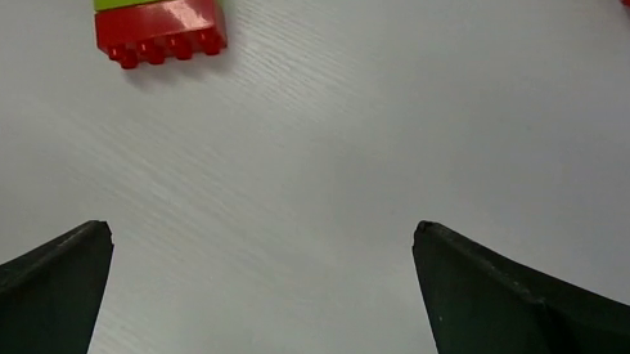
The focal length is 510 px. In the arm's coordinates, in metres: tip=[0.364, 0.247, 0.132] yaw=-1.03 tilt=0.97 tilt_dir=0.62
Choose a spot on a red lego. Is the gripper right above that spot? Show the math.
Red lego: pixel (179, 27)
Spot straight below the gripper: (289, 226)
Gap right in the picture ≈ -0.052 m
Gap up in the picture ≈ 0.099 m
Picture right, in the arm's axes = (cos(yaw), sin(yaw)) = (cos(-1.03), sin(-1.03)) = (0.515, -0.857)
Picture up, in the arm's axes = (-sin(yaw), cos(yaw)) = (0.857, 0.515)
Move = gap right × picture right + gap up × picture up = -0.052 × (0.515, -0.857) + 0.099 × (0.857, 0.515) = (0.058, 0.096) m
Target = tip + move = (0.364, 0.247) + (0.058, 0.096) = (0.422, 0.343) m
Length of the move = √(0.058² + 0.096²) = 0.112 m
Lined up (within 0.02 m)? 0.112 ≥ 0.02, so no
